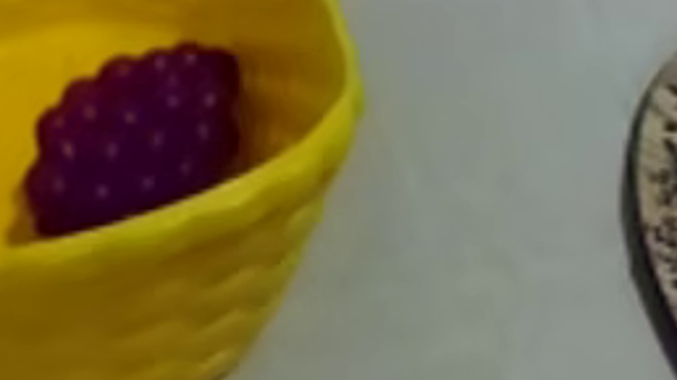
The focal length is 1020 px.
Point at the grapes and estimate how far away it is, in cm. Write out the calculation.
Pixel: (132, 134)
Opposite edges: (33, 161), (238, 106)
Size in the image = √((238 - 33)² + (161 - 106)²) = 212 px
Physical size ≈ 8.0 cm
Distance from the camera = focal length × physical size / size in the image = 1020 × 8.0 / 212 = 38.5 cm
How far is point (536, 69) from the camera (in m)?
0.438
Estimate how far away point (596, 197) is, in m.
0.397
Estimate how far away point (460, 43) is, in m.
0.448
